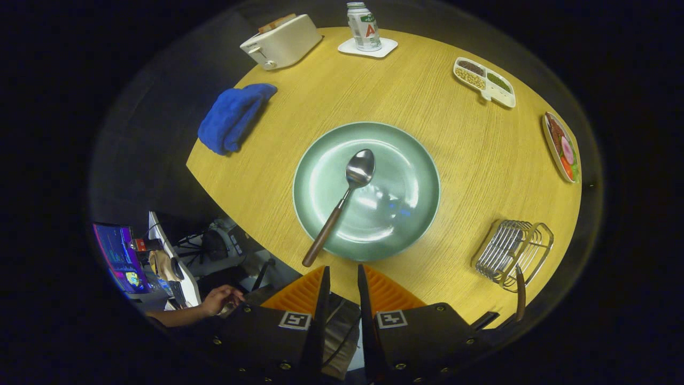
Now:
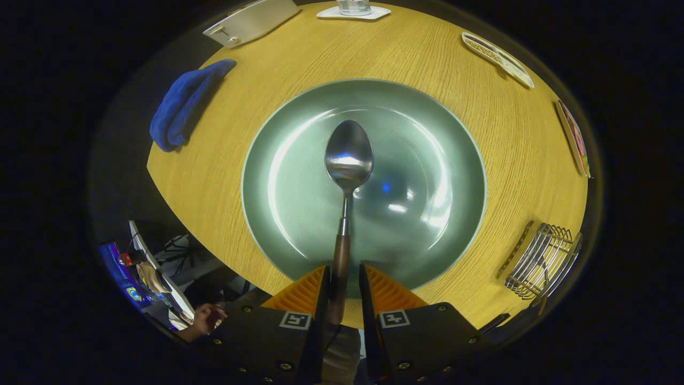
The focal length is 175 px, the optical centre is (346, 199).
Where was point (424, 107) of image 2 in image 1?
[405, 141]
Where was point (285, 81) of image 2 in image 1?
[320, 116]
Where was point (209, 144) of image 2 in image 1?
[260, 154]
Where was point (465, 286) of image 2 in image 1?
[441, 271]
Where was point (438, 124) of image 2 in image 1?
[413, 152]
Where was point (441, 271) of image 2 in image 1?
[413, 243]
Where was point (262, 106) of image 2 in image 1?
[304, 133]
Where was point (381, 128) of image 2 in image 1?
[379, 154]
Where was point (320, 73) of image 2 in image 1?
[343, 113]
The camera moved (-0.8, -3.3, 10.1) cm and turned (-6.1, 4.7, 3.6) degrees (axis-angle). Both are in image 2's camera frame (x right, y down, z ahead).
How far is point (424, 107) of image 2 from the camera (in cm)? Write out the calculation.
Match in image 1: (405, 141)
Lens distortion: too large to triangulate
Estimated depth ≈ 11.8 cm
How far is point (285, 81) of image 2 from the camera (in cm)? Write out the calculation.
Match in image 1: (320, 116)
Lens distortion: too large to triangulate
Estimated depth ≈ 15.4 cm
